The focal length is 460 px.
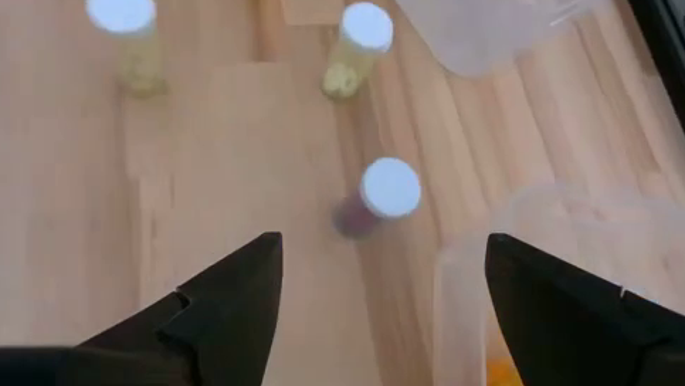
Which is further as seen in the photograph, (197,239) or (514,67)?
(514,67)

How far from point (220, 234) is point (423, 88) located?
0.508 ft

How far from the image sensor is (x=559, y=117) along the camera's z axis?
0.313m

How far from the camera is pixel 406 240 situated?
25.9 cm

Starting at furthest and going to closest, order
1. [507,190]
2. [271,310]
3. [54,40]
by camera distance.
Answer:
[507,190] > [54,40] > [271,310]

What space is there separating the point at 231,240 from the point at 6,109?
0.420ft

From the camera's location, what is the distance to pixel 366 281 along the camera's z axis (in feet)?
0.808

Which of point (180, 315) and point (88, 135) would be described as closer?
point (180, 315)

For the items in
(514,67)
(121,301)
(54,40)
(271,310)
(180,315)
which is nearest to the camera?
(180,315)

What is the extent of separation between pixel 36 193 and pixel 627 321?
24.1 cm

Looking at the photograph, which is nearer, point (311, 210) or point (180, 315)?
point (180, 315)

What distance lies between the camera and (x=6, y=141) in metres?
0.221

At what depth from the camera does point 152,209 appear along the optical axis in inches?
9.02

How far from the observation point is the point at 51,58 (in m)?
0.237

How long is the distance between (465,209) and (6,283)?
23.5 centimetres

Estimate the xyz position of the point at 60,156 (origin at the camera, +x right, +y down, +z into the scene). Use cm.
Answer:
(-13.8, -1.8, 22.5)

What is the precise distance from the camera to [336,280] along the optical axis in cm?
24.3

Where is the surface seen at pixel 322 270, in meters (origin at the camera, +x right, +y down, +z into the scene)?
(-0.010, 0.040, 0.242)

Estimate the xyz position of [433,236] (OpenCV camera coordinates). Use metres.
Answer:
(0.052, 0.025, 0.264)

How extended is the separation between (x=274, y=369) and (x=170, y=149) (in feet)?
0.401

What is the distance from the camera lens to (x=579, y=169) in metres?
0.305

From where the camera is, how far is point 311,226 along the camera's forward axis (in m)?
0.247
